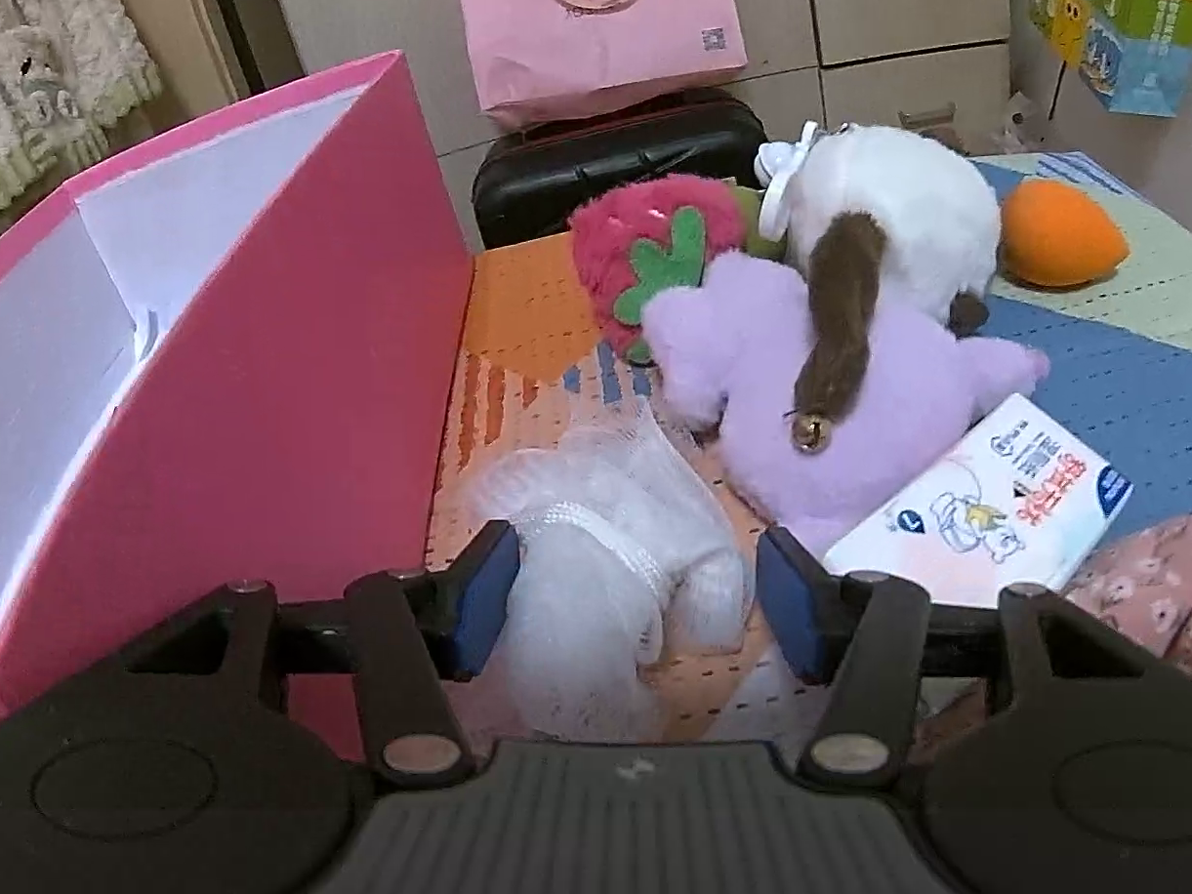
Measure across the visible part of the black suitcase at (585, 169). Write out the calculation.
Physical span ≈ 34.6 cm
Edge pixels: (472, 197), (762, 128)
Span in the image = sqrt((762 - 472)^2 + (197 - 128)^2) = 298 px
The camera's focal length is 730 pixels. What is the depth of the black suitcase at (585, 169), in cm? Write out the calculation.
Distance from the camera = focal length * physical span / span in the image = 730 * 34.6 / 298 = 84.8 cm
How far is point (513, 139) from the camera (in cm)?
88.5
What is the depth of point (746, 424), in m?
0.186
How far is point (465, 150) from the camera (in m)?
0.969
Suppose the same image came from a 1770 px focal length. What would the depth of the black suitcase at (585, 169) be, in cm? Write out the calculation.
Distance from the camera = focal length * physical span / span in the image = 1770 * 34.6 / 298 = 205.5 cm
